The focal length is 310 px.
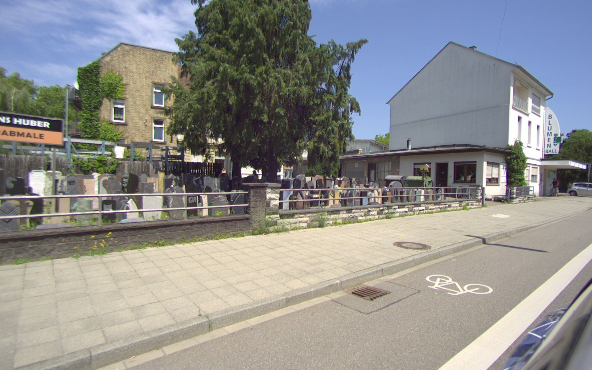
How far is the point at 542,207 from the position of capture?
56.3 ft

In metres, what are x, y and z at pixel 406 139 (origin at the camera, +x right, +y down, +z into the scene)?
(12.91, -4.51, 34.44)

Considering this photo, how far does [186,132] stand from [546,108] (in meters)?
34.2

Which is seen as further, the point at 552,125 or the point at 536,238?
the point at 552,125

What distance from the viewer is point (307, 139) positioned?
12139mm

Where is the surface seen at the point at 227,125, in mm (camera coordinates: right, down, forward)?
(-2477, -2068, 11788)

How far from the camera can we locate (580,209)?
16.9m

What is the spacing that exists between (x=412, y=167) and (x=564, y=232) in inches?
668

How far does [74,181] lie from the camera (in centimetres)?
1111

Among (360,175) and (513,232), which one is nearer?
(513,232)

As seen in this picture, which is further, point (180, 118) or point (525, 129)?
point (525, 129)

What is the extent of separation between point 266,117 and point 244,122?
42.4 inches

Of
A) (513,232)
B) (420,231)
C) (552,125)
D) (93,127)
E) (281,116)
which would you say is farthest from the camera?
(552,125)

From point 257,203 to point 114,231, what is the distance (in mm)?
2924

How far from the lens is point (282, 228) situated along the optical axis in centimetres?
748

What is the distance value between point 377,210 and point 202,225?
5984 mm

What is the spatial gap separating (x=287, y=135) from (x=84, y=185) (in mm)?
7235

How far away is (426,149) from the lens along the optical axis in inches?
1057

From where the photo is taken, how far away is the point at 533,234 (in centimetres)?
887

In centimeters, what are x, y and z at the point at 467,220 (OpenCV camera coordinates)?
(608, 130, 1059)

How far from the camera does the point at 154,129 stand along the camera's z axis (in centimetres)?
2954

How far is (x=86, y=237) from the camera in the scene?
4.96m

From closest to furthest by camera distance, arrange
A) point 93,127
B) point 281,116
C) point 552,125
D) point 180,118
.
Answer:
point 281,116 → point 180,118 → point 93,127 → point 552,125
